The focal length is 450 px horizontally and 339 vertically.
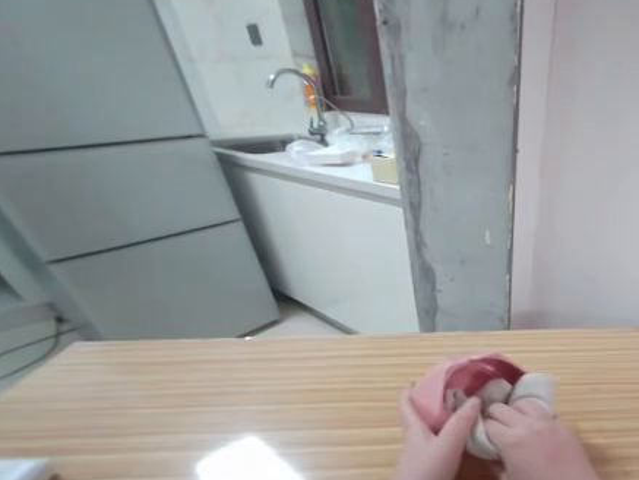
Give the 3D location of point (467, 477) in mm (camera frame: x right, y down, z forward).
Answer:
(118, 272, 341)

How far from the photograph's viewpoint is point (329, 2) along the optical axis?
6.760 feet

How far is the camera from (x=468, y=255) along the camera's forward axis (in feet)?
2.60

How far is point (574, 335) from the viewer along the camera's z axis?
20.44 inches

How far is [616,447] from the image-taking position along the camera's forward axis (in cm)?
32.4

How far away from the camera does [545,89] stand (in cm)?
60.6

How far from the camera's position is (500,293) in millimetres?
751

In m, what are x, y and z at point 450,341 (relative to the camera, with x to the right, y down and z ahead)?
(0.164, 0.174, 0.567)

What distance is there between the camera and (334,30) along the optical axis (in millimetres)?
2113

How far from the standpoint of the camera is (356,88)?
7.011 ft

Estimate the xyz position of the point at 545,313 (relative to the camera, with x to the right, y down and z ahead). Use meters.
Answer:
(0.378, 0.160, 0.703)

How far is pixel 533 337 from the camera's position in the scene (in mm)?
536
